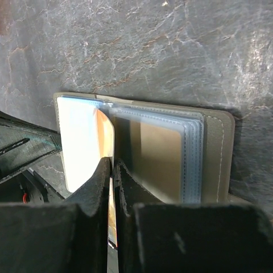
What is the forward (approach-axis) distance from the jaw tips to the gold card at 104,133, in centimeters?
~2.4 centimeters.

